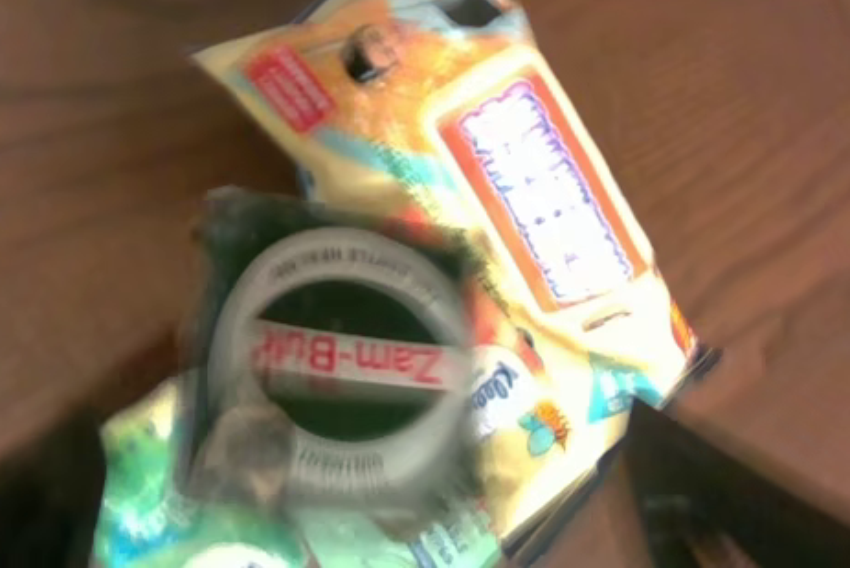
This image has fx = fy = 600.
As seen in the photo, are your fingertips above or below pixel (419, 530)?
In the photo, the fingertips are above pixel (419, 530).
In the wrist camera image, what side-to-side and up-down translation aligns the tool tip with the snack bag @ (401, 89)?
Approximately 17 mm to the right and 31 mm up.
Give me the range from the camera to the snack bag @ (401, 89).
It's 209 mm away.
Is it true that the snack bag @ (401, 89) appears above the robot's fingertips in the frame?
Yes.
